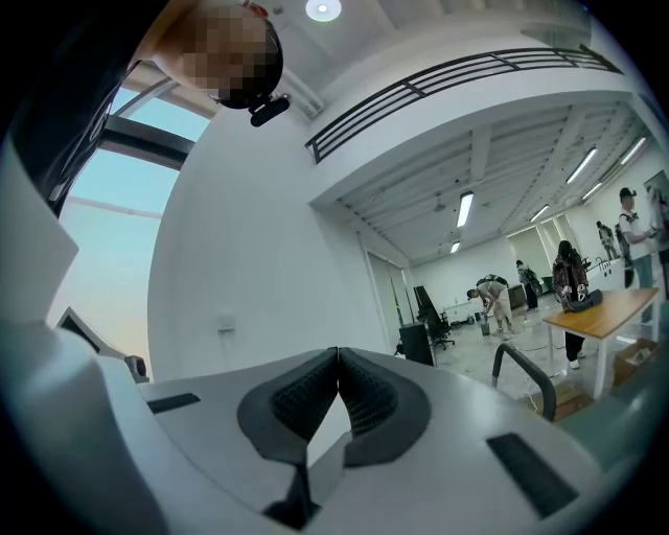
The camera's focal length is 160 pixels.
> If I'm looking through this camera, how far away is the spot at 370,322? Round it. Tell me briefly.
Maybe 1.9 m.
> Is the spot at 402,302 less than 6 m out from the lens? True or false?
true
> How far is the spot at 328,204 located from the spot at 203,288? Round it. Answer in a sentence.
I get 1.5 m.
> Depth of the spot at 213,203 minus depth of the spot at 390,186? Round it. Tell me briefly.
Estimated -1.1 m.
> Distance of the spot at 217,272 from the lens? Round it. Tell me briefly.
Estimated at 0.7 m.
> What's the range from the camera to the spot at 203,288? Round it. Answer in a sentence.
That's 0.6 m.
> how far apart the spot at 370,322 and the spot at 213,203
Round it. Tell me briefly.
Estimated: 2.0 m.
